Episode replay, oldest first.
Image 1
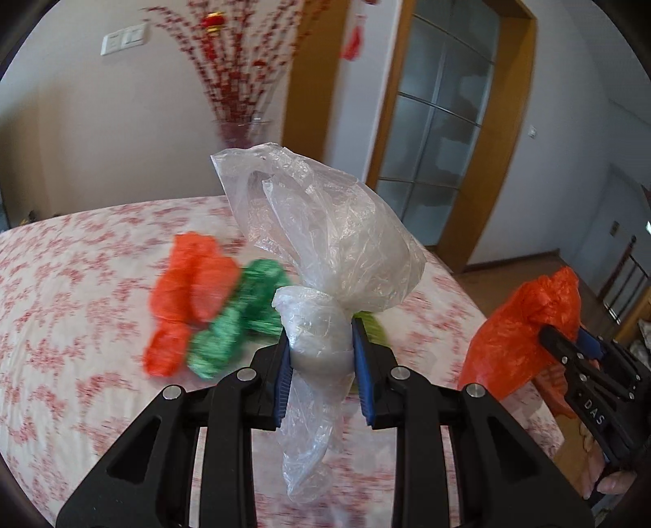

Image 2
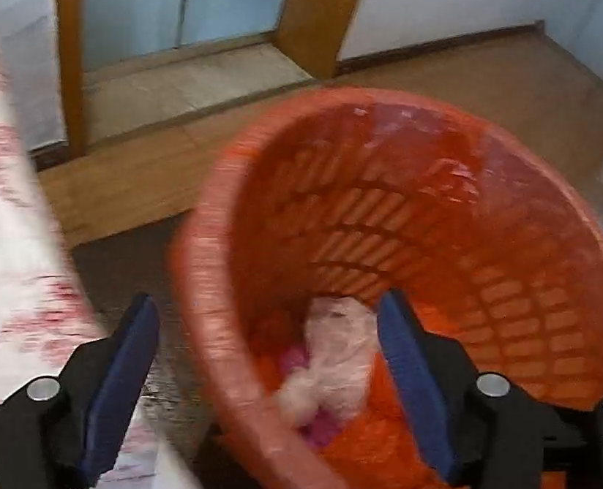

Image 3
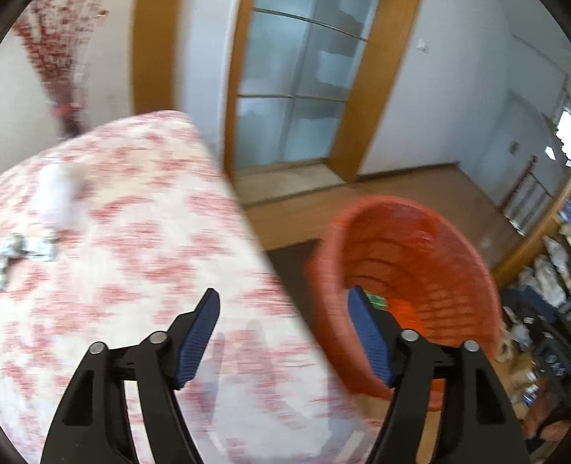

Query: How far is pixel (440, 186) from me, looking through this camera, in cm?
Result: Pixel (440, 186) sits about 219.9 centimetres away.
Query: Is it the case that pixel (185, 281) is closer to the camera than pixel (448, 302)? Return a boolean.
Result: true
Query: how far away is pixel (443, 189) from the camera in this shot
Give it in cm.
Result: Pixel (443, 189) sits about 216.4 centimetres away.
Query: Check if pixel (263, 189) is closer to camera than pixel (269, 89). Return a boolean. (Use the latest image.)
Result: false
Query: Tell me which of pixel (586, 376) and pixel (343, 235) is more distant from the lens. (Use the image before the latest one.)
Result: Pixel (343, 235), it's more distant.
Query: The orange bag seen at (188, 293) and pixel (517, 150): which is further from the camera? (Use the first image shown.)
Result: Pixel (517, 150) is the more distant one.
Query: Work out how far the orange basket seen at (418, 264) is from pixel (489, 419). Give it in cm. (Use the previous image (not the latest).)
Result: Looks like 33.4 centimetres.
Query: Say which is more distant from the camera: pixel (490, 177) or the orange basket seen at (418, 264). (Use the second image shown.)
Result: It would be the orange basket seen at (418, 264).
